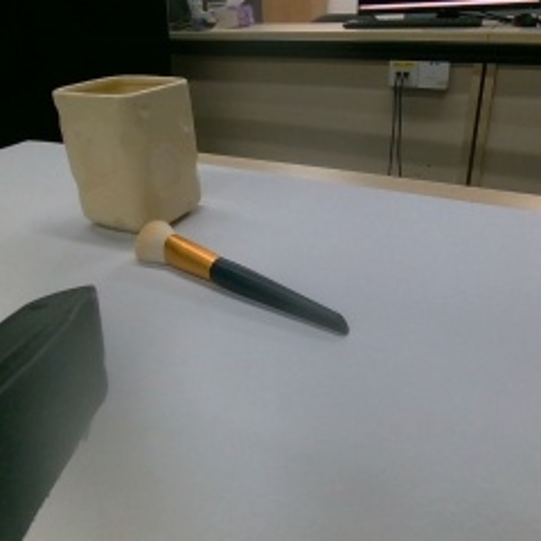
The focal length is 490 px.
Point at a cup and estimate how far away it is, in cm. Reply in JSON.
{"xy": [127, 122], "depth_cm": 34.1}
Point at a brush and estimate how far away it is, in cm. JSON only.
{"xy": [163, 249], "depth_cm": 33.5}
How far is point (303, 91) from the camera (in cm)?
157.6
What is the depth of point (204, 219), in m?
0.41
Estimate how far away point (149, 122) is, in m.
0.35
